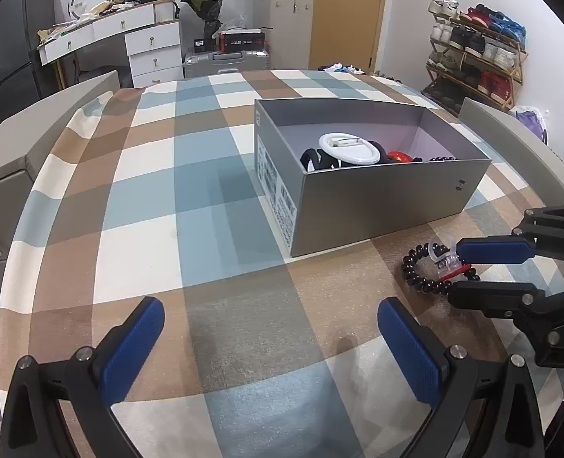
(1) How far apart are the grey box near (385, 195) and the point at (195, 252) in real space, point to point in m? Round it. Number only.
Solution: 0.12
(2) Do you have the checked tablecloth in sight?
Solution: yes
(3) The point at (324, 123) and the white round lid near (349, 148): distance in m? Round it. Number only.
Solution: 0.06
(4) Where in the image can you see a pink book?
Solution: not in frame
